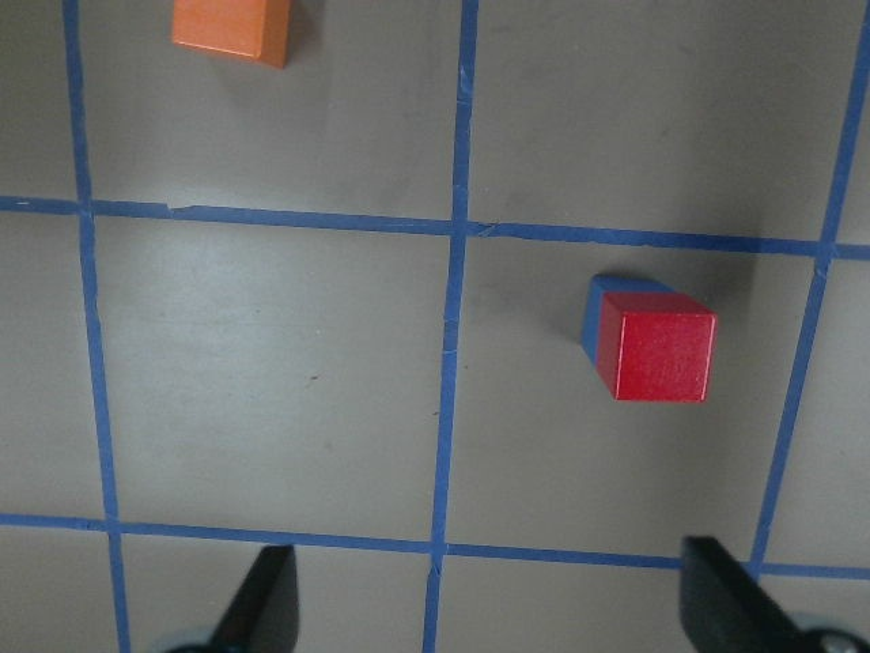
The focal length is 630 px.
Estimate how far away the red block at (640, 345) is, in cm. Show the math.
Physical size ~ 6.1 cm
Edge pixels: (599, 343), (713, 349)
Size in pixels = sqrt((713 - 599)**2 + (349 - 343)**2) = 114 px
Distance from the camera = focal length * physical size / size in pixels = 630 * 6.1 / 114 = 33.7 cm
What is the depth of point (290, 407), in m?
0.450
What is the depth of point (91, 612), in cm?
50.2
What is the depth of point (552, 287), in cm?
42.3
